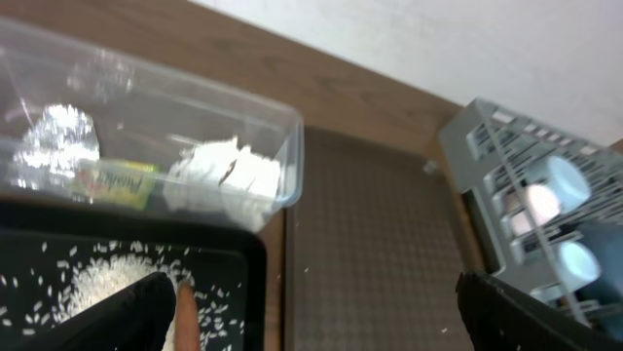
the point at <373, 81> distance from viewpoint (m): 0.674
the point at <222, 129> distance from viewpoint (m): 0.394
the point at <588, 26> distance from viewpoint (m): 0.623
